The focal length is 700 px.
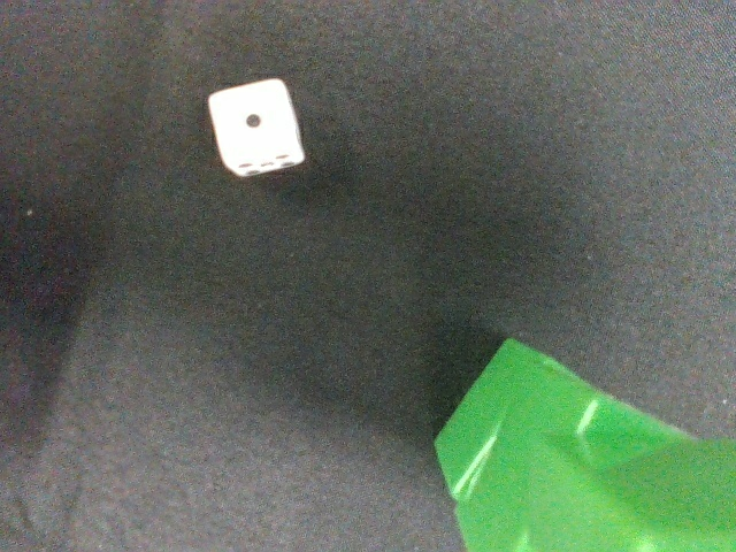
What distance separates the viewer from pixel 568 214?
165 millimetres

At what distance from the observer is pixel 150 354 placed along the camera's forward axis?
0.166 meters

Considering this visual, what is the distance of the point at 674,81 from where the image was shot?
16.5 centimetres

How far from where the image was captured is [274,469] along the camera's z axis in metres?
0.165

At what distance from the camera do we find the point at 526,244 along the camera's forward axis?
16.5 centimetres

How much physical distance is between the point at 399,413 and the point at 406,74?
0.263 ft

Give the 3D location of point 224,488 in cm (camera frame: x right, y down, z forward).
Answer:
(-3.4, 5.0, 16.6)

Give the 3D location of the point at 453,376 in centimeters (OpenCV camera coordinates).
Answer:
(2.0, 2.3, 16.5)

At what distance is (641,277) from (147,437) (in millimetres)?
122

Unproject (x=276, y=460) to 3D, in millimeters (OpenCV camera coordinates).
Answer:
(-22, 43, 165)

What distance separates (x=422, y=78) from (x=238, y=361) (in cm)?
8.0

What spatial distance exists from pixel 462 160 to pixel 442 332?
0.041 meters

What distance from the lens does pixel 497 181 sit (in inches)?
6.50

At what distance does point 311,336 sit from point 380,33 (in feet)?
0.240

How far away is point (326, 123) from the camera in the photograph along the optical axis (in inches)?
6.52

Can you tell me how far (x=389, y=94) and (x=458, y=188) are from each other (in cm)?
2.7

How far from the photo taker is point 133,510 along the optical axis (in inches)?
6.53

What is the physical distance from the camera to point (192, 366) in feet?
0.544
